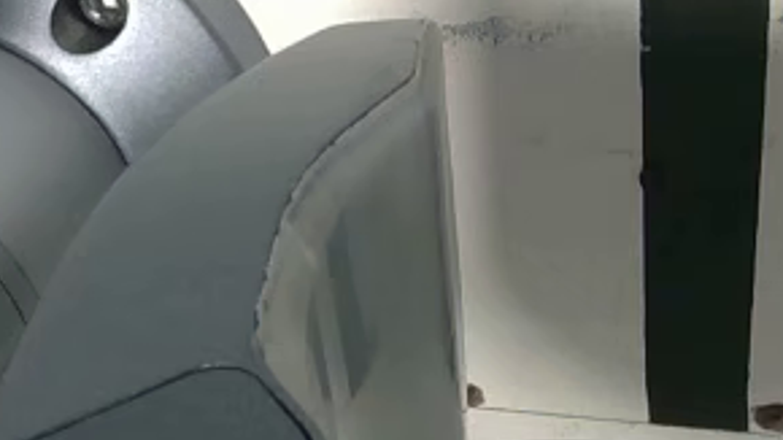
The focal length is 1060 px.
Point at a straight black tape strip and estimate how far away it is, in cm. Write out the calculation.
Location: (706, 33)
Opposite edges: (642, 33), (769, 38)
Size in the image = sqrt((769 - 642)**2 + (38 - 33)**2) = 127 px
True size ~ 2.0 cm
Distance from the camera = focal length * true size / size in the image = 1060 * 2.0 / 127 = 16.7 cm
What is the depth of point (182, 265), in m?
0.083
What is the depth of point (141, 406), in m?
0.072
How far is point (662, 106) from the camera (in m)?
0.179
